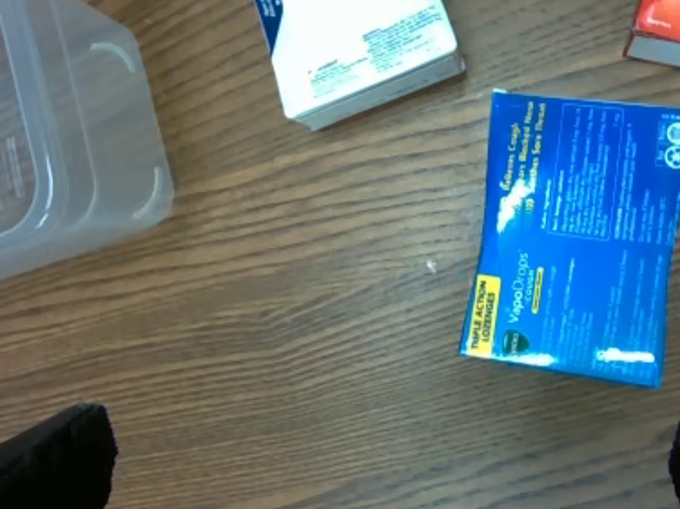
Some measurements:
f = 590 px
**Question:** Along the viewing direction, how far away is the blue box? No need to be exact. Answer in a sentence.
**Answer:** The camera's distance to the blue box comes out to 233 mm.

**Question:** What is the real-world size of the blue box at its longest? No need to be exact. Answer in a sentence.
**Answer:** Measured along its longest side, the blue box is about 108 mm.

**Question:** will need to grip the blue box, how wide is it
No need to be exact. Answer in a sentence.
**Answer:** The breadth of the blue box is about 72 mm.

